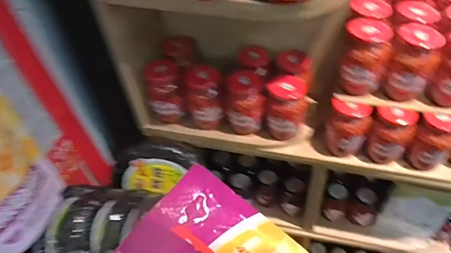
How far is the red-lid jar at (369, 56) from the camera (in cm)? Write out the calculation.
Endpoints: (370, 18), (359, 95)
Physical size: about 14.2 cm
Size in pixels = sqrt((370 - 359)^2 + (95 - 18)^2) = 78 px
Focal length: about 350 px
Depth = focal length * physical size / size in pixels = 350 * 14.2 / 78 = 63.7 cm
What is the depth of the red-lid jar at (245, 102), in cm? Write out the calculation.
Endpoints: (244, 69), (244, 135)
Physical size: about 13.4 cm
Size in pixels = 135 - 69 = 66 px
Depth = focal length * physical size / size in pixels = 350 * 13.4 / 66 = 71.1 cm
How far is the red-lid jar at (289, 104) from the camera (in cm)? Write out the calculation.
Endpoints: (287, 74), (286, 140)
Physical size: about 13.3 cm
Size in pixels = sqrt((287 - 286)^2 + (140 - 74)^2) = 66 px
Depth = focal length * physical size / size in pixels = 350 * 13.3 / 66 = 70.5 cm
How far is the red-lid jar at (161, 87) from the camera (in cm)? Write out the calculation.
Endpoints: (160, 58), (167, 123)
Physical size: about 13.6 cm
Size in pixels = sqrt((167 - 160)^2 + (123 - 58)^2) = 65 px
Depth = focal length * physical size / size in pixels = 350 * 13.6 / 65 = 73.2 cm
